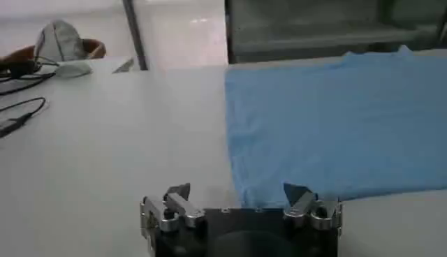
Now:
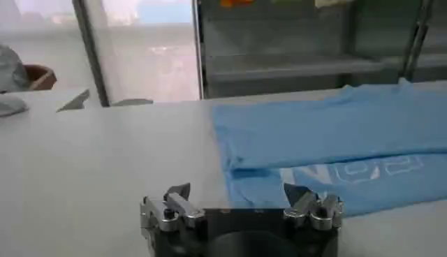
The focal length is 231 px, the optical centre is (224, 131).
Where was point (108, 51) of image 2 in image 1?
[148, 24]
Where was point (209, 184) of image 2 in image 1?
[213, 116]
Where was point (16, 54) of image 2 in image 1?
[75, 30]
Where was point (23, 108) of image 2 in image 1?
[89, 70]
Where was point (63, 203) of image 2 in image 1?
[123, 123]
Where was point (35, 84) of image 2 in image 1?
[90, 56]
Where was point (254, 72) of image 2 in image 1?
[277, 43]
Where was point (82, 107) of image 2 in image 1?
[129, 71]
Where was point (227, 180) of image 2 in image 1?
[225, 114]
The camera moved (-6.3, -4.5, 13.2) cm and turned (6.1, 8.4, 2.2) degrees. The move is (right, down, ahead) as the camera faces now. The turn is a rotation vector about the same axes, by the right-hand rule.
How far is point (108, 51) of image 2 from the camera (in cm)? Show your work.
In image 1: (148, 24)
Lens distortion: small
Corrected for the turn = (148, 24) rotated by (-6.1, -8.4, -2.2) degrees = (109, 51)
Shift in x = 109 - 108 = 1 px, too small to triangulate
Estimated depth: about 150.6 cm
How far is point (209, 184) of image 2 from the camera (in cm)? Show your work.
In image 1: (213, 116)
Lens distortion: small
Corrected for the turn = (213, 116) rotated by (-6.1, -8.4, -2.2) degrees = (178, 142)
Shift in y = 142 - 184 = -42 px
Pixels from centre = 142 - 131 = 11 px
Depth = (focal length * move down - pixels from centre * move ahead) / shift = (231 * (-4.5) - 11 * 13.2) / (-42) = (-1039.5 - 145.2) / (-42) = -1184.7 / (-42) = 28.2 cm
